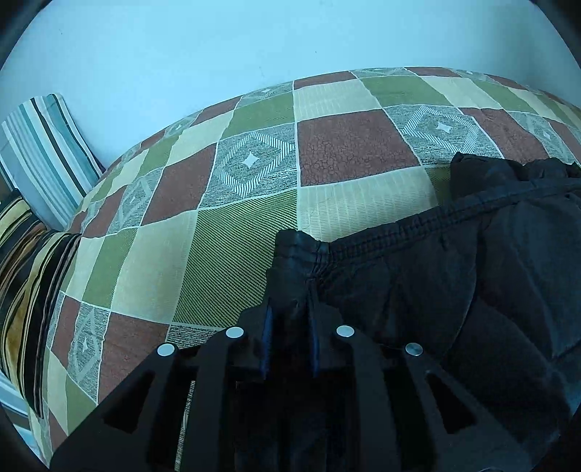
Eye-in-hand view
- what depth is the checked bedspread at (225, 203) at
Not visible? Then just say NOT_FOUND.
- 19.1 centimeters
